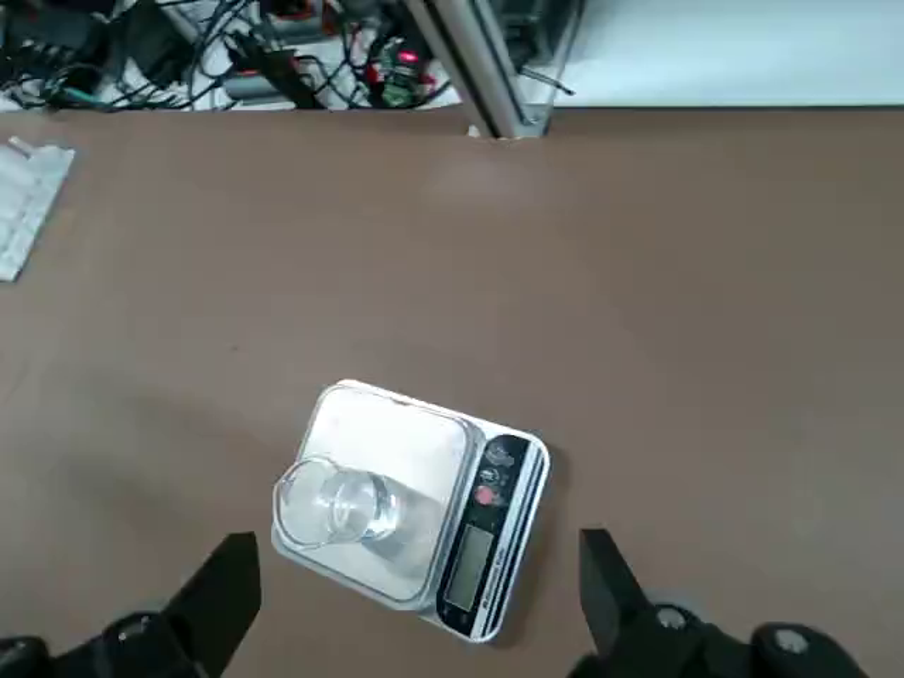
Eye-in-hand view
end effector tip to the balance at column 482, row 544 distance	24.8 centimetres
